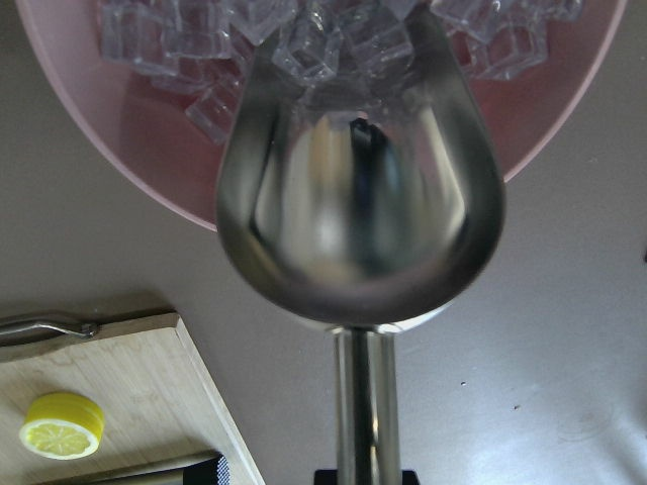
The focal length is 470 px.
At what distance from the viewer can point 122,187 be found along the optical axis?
29.1cm

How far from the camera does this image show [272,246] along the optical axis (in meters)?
0.146

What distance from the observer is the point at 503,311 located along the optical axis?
385 millimetres

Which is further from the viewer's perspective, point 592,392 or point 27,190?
point 592,392

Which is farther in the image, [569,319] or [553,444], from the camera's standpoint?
[553,444]

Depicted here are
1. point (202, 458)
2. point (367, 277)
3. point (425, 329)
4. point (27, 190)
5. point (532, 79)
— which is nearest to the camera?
point (367, 277)

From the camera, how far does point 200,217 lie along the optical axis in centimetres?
19.9

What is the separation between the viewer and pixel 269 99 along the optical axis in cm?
18.1

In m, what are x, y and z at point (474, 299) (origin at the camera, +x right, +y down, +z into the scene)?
(0.120, 0.047, 0.374)

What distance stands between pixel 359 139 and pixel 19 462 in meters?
0.445

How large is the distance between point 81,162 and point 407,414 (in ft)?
1.186

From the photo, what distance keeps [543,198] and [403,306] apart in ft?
0.768

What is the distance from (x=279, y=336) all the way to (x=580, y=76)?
0.278m

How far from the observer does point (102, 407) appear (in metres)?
0.385

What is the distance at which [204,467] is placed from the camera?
427mm

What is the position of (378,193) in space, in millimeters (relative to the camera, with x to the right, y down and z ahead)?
(17, -15, 150)

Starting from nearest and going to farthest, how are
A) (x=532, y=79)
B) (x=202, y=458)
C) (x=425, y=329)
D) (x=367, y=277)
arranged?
(x=367, y=277), (x=532, y=79), (x=425, y=329), (x=202, y=458)

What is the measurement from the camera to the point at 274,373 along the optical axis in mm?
404

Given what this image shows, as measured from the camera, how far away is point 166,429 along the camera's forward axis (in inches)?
16.16

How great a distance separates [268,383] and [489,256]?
0.994 ft

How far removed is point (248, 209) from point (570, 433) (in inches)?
19.91

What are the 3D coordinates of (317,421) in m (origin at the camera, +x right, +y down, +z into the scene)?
(-0.007, 0.175, 0.451)

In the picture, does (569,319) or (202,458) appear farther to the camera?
(202,458)
